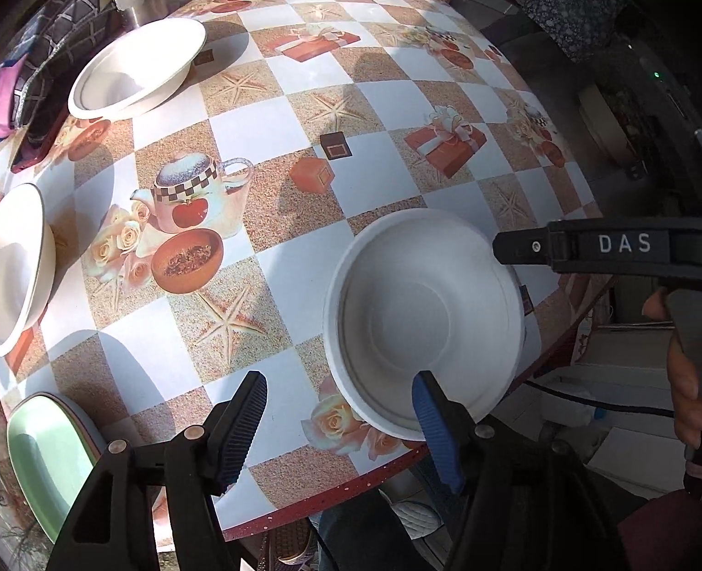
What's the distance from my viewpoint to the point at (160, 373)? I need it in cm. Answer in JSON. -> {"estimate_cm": 14.2}
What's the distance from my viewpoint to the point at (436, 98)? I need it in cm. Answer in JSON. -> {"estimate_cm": 22.6}
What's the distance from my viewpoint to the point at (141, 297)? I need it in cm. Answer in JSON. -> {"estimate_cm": 14.5}
